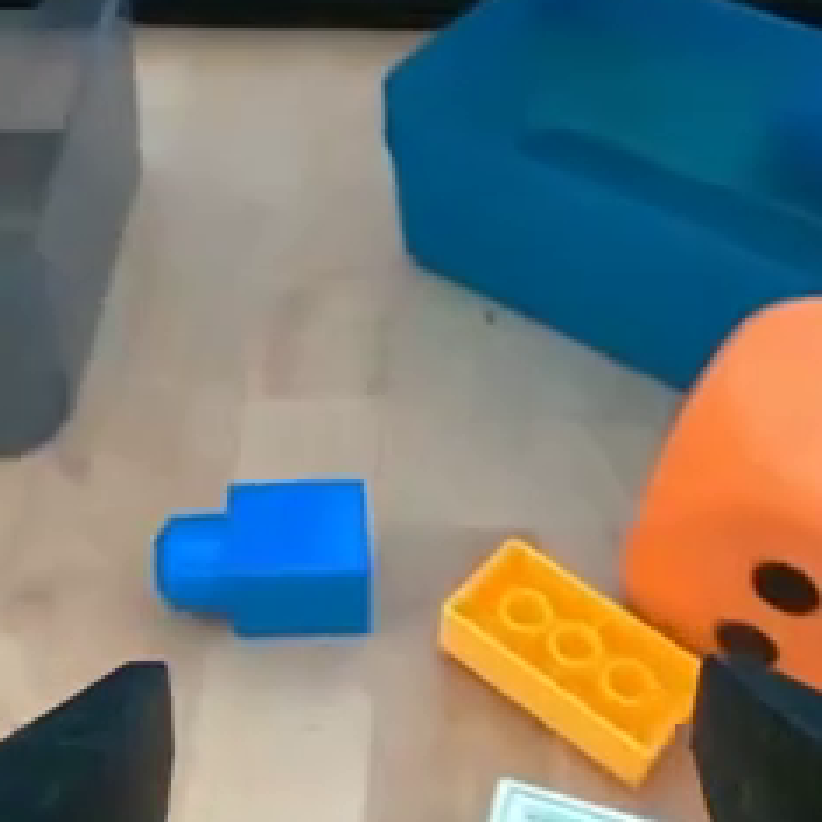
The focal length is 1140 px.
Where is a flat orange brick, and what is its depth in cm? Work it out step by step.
Location: (571, 659)
Opposite edges: (529, 712), (612, 599)
Apparent span = √((612 - 529)² + (712 - 599)²) = 140 px
Physical span ≈ 3.7 cm
Distance from the camera = focal length × physical span / apparent span = 1140 × 3.7 / 140 = 30.1 cm
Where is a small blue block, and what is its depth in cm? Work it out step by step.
Location: (274, 557)
Opposite edges: (155, 557), (372, 557)
Apparent span = 372 - 155 = 217 px
Physical span ≈ 5.9 cm
Distance from the camera = focal length × physical span / apparent span = 1140 × 5.9 / 217 = 31.0 cm
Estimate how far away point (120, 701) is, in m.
0.095
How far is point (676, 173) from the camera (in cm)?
45.0
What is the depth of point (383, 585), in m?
0.332
